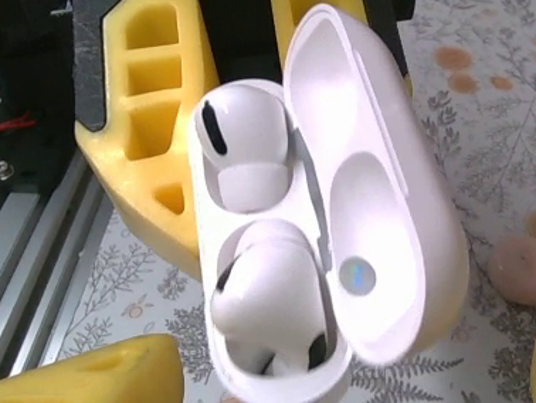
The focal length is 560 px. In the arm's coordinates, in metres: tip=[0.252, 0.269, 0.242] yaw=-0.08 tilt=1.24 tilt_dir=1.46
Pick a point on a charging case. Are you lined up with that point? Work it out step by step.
Charging case: pixel (386, 236)
Where the gripper would land, going straight down: (358, 358)
Offset right in the picture ≈ 0.001 m
Offset up in the picture ≈ 0.004 m
Picture right, in the arm's axes = (cos(yaw), sin(yaw)) = (cos(-0.08), sin(-0.08)) = (0.997, -0.080)
Picture up, in the arm's axes = (-sin(yaw), cos(yaw)) = (0.080, 0.997)
Move = offset right · picture right + offset up · picture up = 0.001 · (0.997, -0.080) + 0.004 · (0.080, 0.997) = (0.001, 0.004) m
New position = tip + move = (0.252, 0.269) + (0.001, 0.004) = (0.253, 0.273) m
Length of the move = √(0.001² + 0.004²) = 0.004 m
Lined up (within 0.02 m)? 0.004 < 0.02, so yes
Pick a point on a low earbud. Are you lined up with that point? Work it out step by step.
Low earbud: pixel (241, 119)
Where the gripper would land, going straight down: (358, 358)
Offset right in the picture ≈ -0.022 m
Offset up in the picture ≈ 0.026 m
Picture right, in the arm's axes = (cos(yaw), sin(yaw)) = (cos(-0.08), sin(-0.08)) = (0.997, -0.080)
Picture up, in the arm's axes = (-sin(yaw), cos(yaw)) = (0.080, 0.997)
Move = offset right · picture right + offset up · picture up = -0.022 · (0.997, -0.080) + 0.026 · (0.080, 0.997) = (-0.020, 0.028) m
New position = tip + move = (0.252, 0.269) + (-0.020, 0.028) = (0.232, 0.297) m
Length of the move = √((-0.020)² + 0.028²) = 0.034 m
Lined up (within 0.02 m)? 0.034 ≥ 0.02, so no
